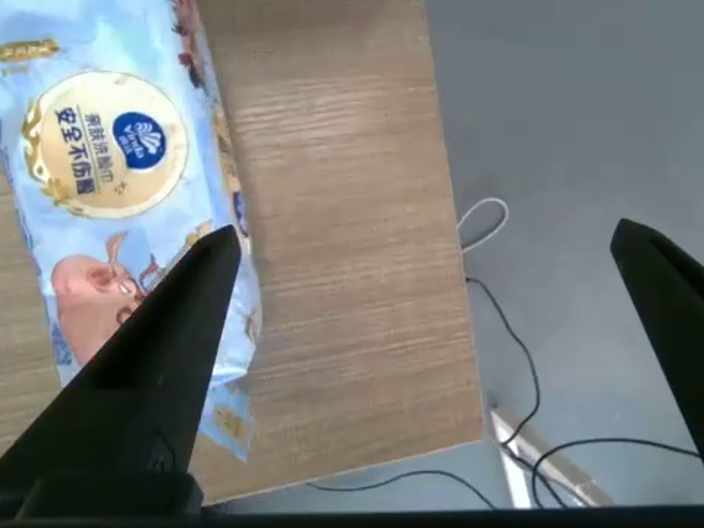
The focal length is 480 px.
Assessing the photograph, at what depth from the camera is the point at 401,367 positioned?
0.306 metres

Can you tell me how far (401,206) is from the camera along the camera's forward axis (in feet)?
0.999

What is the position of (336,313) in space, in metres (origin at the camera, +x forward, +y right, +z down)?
(0.302, -0.009, 0.030)

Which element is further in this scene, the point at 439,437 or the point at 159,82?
the point at 439,437

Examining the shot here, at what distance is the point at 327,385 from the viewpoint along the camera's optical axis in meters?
0.302

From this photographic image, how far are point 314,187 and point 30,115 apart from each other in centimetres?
14.3

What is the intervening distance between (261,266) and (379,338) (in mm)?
85

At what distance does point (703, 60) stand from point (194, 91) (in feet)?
4.214

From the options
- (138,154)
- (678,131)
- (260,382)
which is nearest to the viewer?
(138,154)

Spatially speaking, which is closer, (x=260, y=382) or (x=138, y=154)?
(x=138, y=154)

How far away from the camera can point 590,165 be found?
3.419ft

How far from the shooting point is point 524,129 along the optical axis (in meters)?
1.034

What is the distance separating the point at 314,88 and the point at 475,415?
23.2 centimetres

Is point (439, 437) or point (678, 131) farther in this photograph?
point (678, 131)

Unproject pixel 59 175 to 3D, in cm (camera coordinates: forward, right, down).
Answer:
(20.5, -11.9, -3.6)

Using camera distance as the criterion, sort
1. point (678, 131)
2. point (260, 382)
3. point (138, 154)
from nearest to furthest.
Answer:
point (138, 154), point (260, 382), point (678, 131)

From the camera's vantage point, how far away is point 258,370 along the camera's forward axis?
29.5 centimetres

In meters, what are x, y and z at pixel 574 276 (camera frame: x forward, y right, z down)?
(1.078, 0.512, 0.028)

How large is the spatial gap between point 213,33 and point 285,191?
9.9 cm

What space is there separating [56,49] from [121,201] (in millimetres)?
65

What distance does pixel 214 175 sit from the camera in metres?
0.218

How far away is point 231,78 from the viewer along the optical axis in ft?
0.940

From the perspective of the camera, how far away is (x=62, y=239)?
20.8 centimetres
